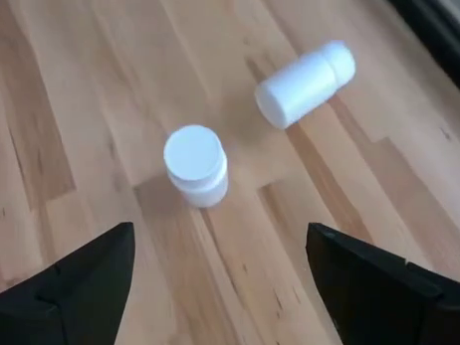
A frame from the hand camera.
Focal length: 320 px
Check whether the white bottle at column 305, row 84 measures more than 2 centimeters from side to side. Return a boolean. True
